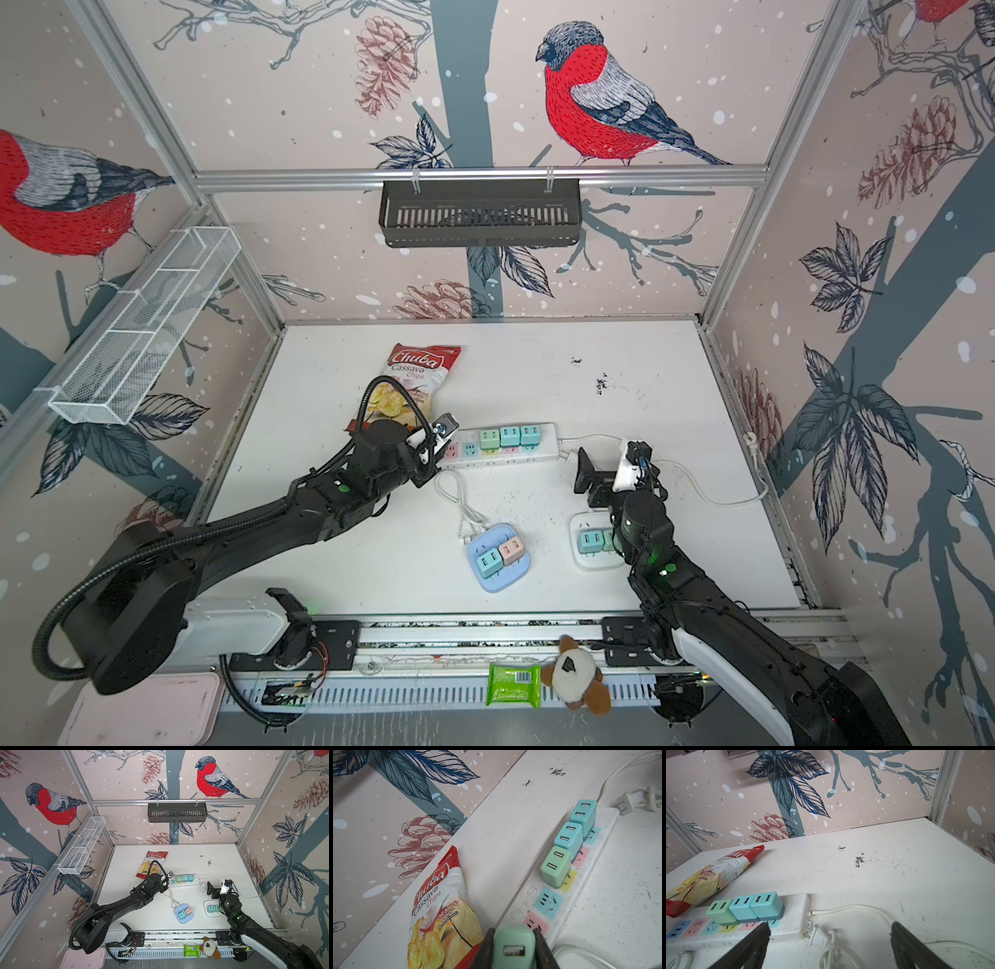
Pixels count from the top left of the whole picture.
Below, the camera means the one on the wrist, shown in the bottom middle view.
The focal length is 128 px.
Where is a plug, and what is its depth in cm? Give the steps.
Pixel: (514, 948)
Edge pixels: (492, 950), (535, 950)
Span in pixels = 535 − 492 = 43 px
Physical span ≈ 2.5 cm
Distance = focal length × physical span / span in pixels = 128 × 2.5 / 43 = 7.4 cm
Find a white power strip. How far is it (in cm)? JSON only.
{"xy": [588, 860], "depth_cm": 19.5}
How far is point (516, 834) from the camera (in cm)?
32.7
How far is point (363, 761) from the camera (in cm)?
30.5
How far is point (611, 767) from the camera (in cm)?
29.6
